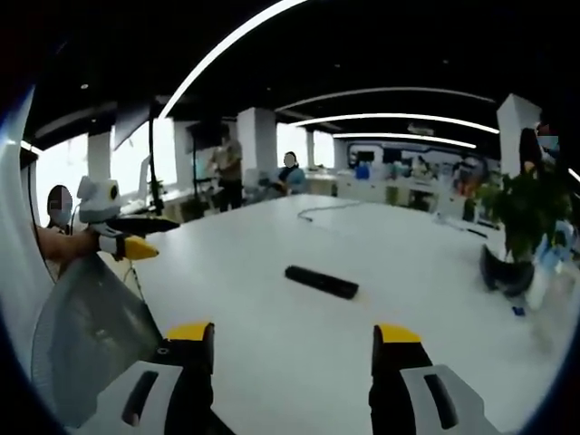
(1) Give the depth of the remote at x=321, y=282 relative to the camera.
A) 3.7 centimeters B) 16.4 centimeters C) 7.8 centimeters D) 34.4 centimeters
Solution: D)
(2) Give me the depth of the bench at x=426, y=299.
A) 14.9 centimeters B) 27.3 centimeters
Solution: B)
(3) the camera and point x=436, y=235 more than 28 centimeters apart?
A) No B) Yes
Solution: B)
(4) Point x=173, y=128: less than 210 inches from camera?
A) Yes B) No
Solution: A)
